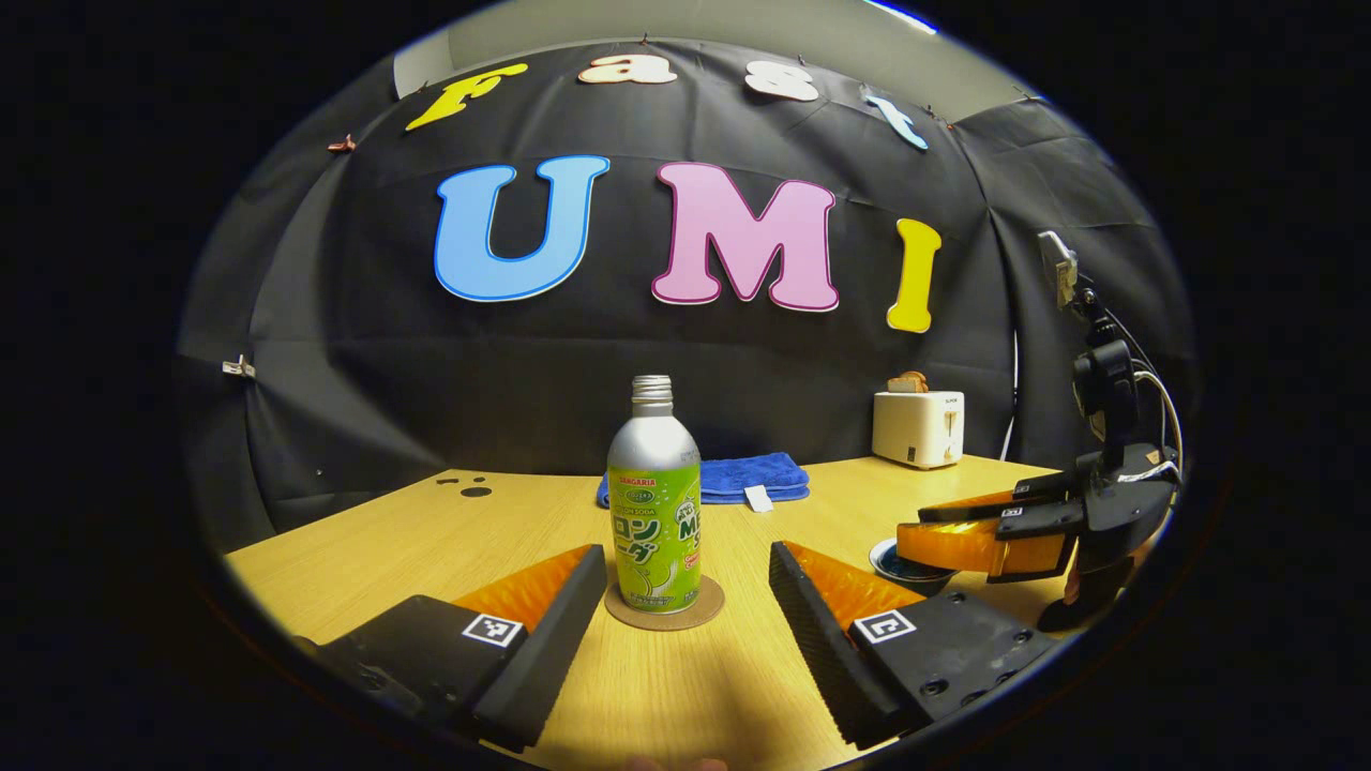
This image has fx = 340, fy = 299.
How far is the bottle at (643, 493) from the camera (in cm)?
22.2
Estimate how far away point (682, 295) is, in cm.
55.8
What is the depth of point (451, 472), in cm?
57.2
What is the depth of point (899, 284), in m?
0.636
